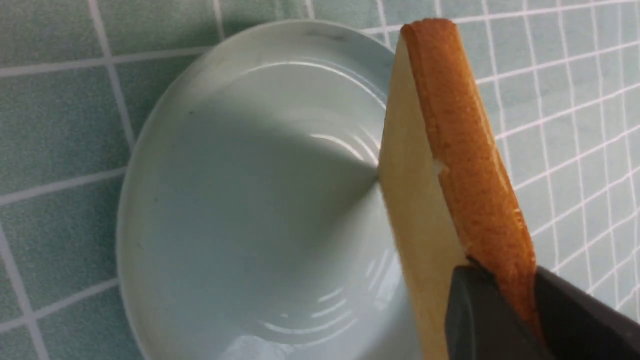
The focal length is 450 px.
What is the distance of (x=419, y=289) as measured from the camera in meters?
0.16

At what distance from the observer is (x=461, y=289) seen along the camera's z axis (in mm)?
103

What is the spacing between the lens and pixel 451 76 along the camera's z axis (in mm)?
125

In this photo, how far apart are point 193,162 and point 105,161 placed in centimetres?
3.2

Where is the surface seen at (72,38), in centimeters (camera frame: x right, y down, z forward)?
(-8.4, -5.0, 15.2)

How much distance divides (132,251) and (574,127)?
0.37 metres

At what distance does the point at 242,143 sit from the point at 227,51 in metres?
0.04

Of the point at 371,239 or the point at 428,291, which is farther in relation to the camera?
the point at 371,239

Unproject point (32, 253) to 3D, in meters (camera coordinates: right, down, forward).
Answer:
(-0.094, 0.022, 0.147)

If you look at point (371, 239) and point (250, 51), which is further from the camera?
point (371, 239)

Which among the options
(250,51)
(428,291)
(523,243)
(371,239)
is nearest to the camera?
(523,243)

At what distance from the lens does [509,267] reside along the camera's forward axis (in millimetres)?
101

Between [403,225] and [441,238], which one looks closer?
[441,238]

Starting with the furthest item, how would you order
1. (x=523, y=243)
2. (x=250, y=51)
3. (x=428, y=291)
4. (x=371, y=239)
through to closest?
(x=371, y=239) → (x=250, y=51) → (x=428, y=291) → (x=523, y=243)

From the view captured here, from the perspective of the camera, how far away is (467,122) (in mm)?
118

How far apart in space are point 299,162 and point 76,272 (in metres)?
0.10

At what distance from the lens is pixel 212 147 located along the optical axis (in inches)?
7.22

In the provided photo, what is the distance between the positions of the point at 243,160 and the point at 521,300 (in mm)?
125

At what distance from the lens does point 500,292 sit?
100 mm

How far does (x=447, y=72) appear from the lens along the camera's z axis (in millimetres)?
125

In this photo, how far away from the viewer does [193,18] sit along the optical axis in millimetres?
175

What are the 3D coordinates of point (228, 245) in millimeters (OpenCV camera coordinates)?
(-40, 25, 191)

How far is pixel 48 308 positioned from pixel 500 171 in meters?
0.15
